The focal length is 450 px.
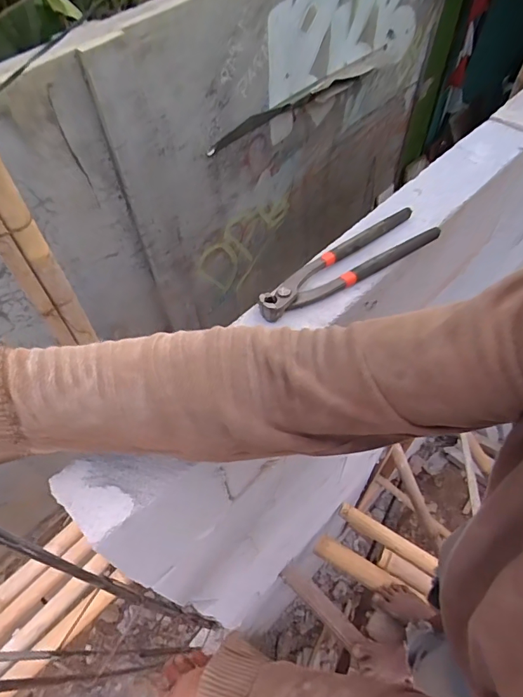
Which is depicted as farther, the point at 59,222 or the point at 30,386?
the point at 59,222

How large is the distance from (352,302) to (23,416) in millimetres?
307

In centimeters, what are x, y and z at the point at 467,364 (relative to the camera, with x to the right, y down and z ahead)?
(12.3, 0.9, 26.9)

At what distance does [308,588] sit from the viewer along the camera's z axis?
1286 mm

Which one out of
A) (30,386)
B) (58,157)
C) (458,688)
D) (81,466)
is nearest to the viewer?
(30,386)

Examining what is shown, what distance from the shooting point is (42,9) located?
2.00 meters

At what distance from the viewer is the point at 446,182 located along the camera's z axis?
0.55 m

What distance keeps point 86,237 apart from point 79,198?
206 millimetres

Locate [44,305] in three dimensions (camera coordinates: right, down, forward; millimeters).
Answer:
(-498, -98, 1032)

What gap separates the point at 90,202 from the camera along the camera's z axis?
6.889 ft

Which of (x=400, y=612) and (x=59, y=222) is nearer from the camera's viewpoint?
(x=400, y=612)

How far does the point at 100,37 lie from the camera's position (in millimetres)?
1765

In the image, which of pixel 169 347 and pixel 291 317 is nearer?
pixel 169 347

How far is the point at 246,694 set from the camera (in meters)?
0.48

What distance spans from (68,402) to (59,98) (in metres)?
1.88

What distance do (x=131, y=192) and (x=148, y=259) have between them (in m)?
0.43

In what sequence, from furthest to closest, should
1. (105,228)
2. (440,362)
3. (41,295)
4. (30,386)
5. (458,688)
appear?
(105,228), (41,295), (458,688), (30,386), (440,362)

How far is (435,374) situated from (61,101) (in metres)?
2.00

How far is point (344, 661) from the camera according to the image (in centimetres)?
129.9

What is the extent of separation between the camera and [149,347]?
1.056ft

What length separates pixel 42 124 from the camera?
1766mm

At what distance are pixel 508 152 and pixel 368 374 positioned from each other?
0.45 meters

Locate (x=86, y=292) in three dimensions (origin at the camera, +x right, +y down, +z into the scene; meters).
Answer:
(-0.940, -0.297, 2.407)
